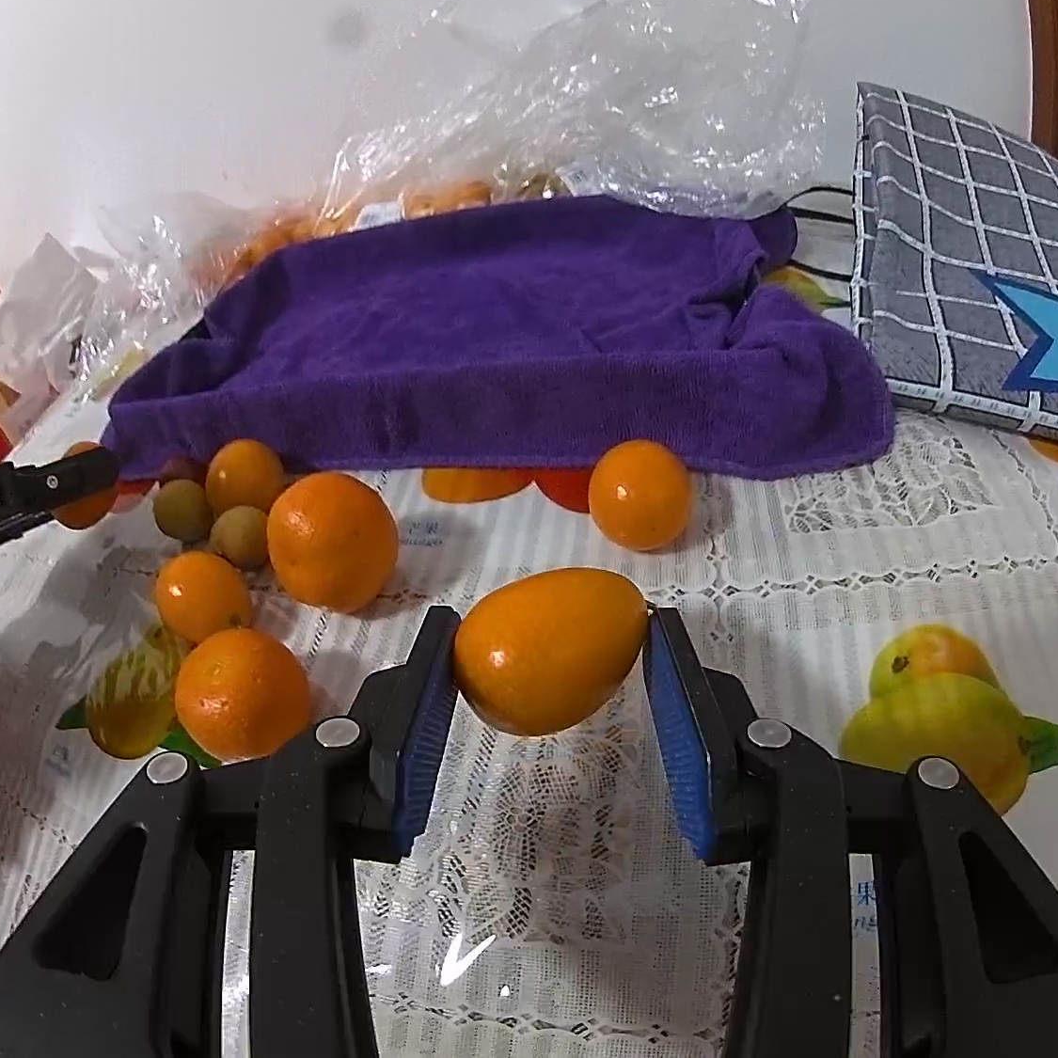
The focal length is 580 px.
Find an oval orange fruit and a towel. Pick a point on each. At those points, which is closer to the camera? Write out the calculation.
Oval orange fruit: at (552, 650), depth ~ 10.0 cm
Towel: at (505, 325), depth ~ 28.6 cm
Compare the depths: 10.0 < 28.6
Closer to the camera: oval orange fruit
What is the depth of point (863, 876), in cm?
8.7
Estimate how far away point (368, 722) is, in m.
0.078
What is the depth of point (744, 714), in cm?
7.9
